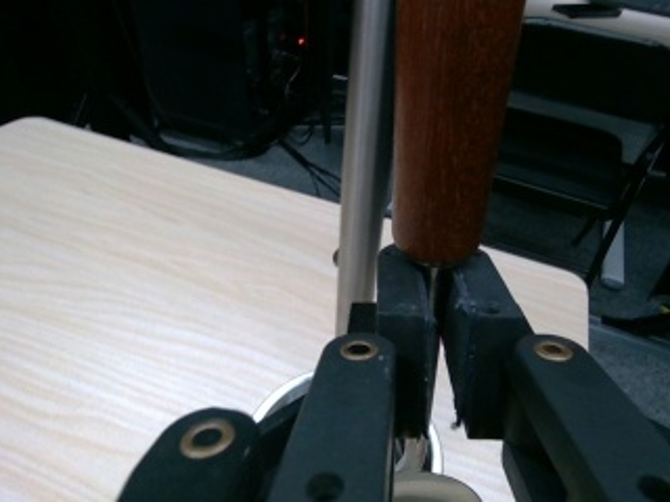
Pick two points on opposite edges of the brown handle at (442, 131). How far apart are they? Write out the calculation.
Real size ≈ 1.8 cm
Edge pixels: (396, 131), (499, 133)
Size in the image = √((499 − 396)² + (133 − 131)²) = 103 px
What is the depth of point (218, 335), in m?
0.411
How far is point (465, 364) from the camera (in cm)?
8.0
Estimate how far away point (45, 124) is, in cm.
65.7
